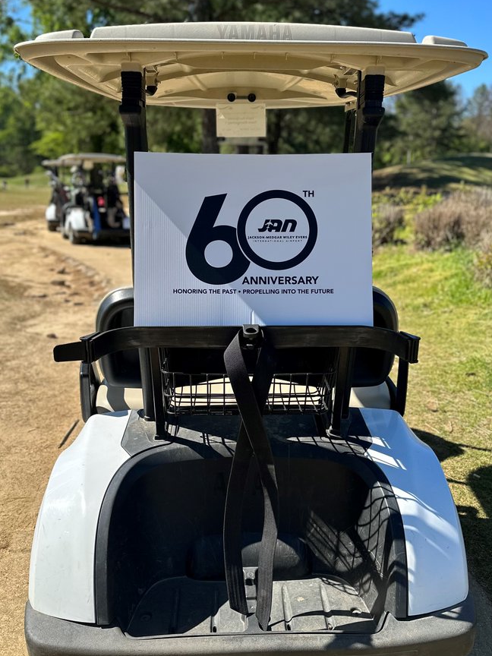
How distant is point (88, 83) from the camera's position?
2525mm

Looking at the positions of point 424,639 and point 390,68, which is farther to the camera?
point 390,68

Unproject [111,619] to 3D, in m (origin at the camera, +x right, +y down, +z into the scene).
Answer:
(-0.37, 0.80, 1.78)

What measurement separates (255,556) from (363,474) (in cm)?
50

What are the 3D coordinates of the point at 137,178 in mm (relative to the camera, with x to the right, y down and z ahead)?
(-342, -472, 2035)

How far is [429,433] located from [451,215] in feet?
19.3

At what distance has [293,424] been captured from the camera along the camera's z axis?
237 centimetres

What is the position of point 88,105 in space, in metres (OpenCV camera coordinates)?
(-4.30, -6.09, 17.57)

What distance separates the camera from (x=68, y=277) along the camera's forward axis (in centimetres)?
1012

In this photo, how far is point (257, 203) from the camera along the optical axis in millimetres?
2081

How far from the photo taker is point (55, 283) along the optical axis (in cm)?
943

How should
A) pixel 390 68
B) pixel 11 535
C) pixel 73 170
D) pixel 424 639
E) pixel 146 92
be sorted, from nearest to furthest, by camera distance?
1. pixel 424 639
2. pixel 390 68
3. pixel 146 92
4. pixel 11 535
5. pixel 73 170

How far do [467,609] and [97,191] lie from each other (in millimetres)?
14163

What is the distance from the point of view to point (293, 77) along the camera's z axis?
2564 millimetres

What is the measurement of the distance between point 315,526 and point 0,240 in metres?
13.7

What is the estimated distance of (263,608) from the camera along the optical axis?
1.78 meters

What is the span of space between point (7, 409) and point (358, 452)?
312 centimetres

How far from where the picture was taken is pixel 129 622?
1960 millimetres

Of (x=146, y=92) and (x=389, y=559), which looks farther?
(x=146, y=92)

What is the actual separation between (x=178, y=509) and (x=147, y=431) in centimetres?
29

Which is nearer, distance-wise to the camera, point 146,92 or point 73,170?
point 146,92

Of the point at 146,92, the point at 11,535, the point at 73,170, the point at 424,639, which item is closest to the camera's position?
the point at 424,639

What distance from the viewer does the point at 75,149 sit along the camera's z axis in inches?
1038
